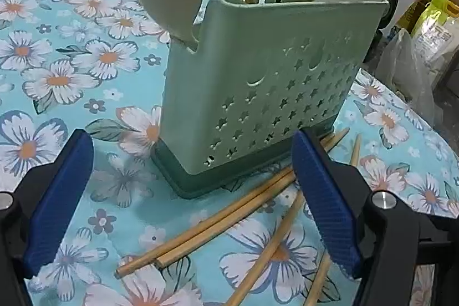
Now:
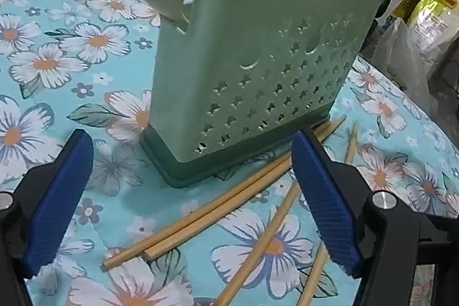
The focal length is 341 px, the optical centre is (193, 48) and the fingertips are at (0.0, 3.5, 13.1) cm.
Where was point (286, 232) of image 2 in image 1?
[291, 240]
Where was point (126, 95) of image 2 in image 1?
[137, 110]
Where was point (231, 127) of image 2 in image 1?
[238, 140]
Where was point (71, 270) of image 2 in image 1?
[87, 277]
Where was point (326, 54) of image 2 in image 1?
[328, 69]
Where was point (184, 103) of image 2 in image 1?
[194, 119]
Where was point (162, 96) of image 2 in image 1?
[172, 113]
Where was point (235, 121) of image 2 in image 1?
[242, 135]
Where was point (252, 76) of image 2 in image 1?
[258, 92]
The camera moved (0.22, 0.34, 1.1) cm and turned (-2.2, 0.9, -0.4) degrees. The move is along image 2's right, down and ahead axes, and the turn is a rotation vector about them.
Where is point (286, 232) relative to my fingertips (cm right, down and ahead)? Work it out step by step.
In image 1: (291, 240)
Lens distortion: too large to triangulate
Depth by eye ≈ 19.4 cm
Right of the camera ≈ 6.1 cm
Down from the camera ≈ 12.1 cm
Offset = (right, down, depth) - fingertips = (6.1, 12.1, 19.4) - (0.0, 3.5, 13.1) = (6.1, 8.6, 6.3) cm
Between the fingers? no
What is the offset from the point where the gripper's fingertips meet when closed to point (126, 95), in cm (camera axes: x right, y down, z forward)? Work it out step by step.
In image 1: (137, 110)
Lens distortion: small
With the camera's turn undone = (137, 110) rotated by (2.2, -0.9, 0.4) degrees = (131, 96)
Parallax in x = 131 - 126 = 5 px, too small to triangulate
Depth by eye ≈ 27.4 cm
Right of the camera ≈ -5.5 cm
Down from the camera ≈ 3.9 cm
Offset = (right, down, depth) - fingertips = (-5.5, 3.9, 27.4) - (0.0, 3.5, 13.1) = (-5.5, 0.4, 14.3) cm
Between the fingers? no
